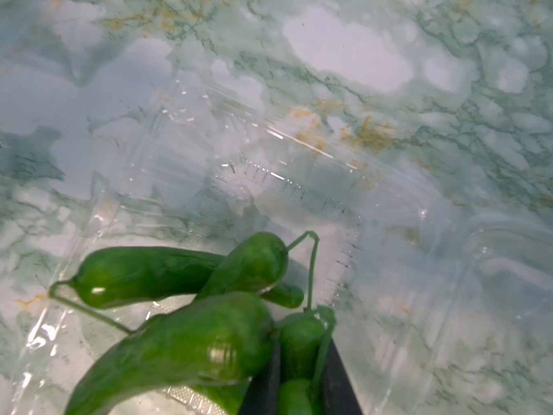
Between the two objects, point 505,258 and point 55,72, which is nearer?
point 505,258

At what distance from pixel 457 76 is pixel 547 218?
98 mm

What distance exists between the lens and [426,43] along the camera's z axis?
16.9 cm

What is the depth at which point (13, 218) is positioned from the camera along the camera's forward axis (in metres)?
0.181

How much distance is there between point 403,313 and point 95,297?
0.515ft

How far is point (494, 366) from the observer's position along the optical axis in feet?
0.508

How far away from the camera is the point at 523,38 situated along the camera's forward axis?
16.5 centimetres

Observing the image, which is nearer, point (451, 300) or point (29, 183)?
point (451, 300)

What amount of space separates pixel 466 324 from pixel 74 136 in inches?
10.49

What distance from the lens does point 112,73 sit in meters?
0.183

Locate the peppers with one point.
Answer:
(180,339)

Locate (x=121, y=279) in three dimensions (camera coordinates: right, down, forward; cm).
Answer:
(-6.4, 2.8, 11.8)

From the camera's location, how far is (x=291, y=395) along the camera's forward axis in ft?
0.239

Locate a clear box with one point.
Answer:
[285,187]

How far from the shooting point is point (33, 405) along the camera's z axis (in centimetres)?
17.2

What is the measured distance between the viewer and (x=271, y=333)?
8.2 cm

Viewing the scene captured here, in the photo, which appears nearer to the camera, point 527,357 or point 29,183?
point 527,357

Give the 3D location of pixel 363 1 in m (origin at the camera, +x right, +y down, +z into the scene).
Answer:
(0.058, -0.128, 0.174)

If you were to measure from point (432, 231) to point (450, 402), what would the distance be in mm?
91
